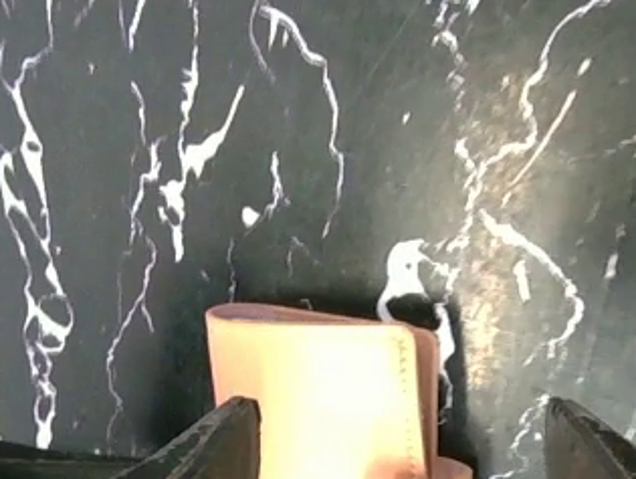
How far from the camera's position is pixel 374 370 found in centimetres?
21.7

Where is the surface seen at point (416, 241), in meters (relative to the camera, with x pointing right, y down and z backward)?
(0.028, 0.001, -0.225)

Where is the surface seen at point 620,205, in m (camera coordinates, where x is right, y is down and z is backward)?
(0.076, -0.009, -0.192)

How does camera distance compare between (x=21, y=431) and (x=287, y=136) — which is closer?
(x=287, y=136)

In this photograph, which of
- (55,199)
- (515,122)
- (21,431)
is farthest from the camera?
(21,431)

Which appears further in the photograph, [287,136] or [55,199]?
[55,199]

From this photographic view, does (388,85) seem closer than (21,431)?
Yes

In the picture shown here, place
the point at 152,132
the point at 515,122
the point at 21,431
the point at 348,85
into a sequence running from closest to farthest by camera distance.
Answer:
1. the point at 515,122
2. the point at 348,85
3. the point at 152,132
4. the point at 21,431

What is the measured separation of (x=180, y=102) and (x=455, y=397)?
4.98 inches

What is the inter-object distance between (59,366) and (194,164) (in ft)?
0.374

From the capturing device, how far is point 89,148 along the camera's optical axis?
0.288 metres

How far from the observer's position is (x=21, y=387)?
0.340 metres

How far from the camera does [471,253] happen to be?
0.712 feet

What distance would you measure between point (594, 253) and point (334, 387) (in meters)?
0.082

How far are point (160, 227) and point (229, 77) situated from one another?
0.194 feet

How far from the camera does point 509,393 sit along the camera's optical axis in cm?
21.9

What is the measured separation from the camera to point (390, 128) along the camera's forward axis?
22.3 centimetres

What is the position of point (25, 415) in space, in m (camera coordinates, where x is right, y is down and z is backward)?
(-0.123, 0.074, -0.343)

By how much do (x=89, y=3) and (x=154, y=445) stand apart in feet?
0.517

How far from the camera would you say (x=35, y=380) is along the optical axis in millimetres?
335

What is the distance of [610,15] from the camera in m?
0.186

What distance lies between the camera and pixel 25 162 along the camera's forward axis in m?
0.308

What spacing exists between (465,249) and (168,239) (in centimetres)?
10.9
